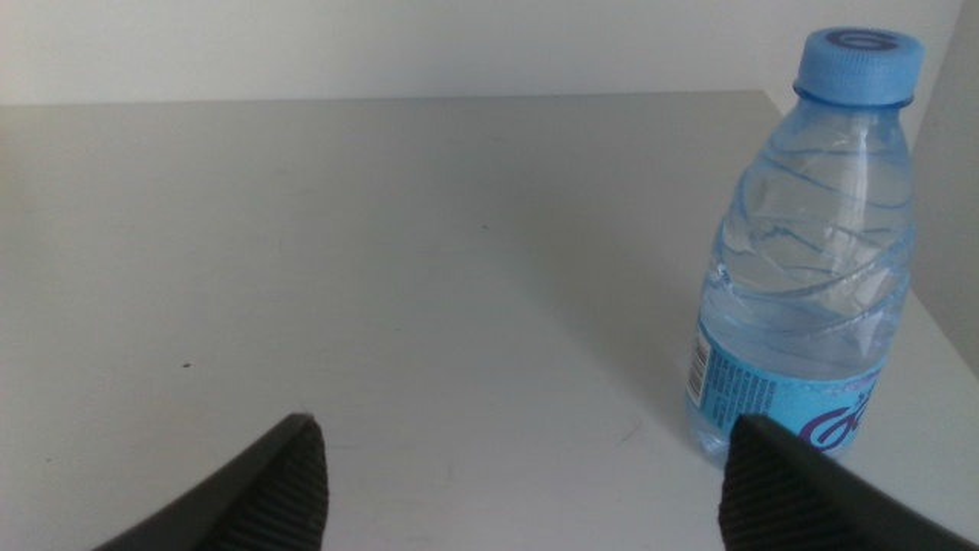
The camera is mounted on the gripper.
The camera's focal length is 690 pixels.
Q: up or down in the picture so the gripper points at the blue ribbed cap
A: up
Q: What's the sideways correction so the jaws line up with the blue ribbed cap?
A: 9.4 cm to the right
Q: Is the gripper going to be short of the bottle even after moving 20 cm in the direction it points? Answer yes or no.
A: no
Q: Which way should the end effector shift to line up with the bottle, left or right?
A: right
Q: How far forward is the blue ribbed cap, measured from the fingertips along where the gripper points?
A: approx. 9.7 cm
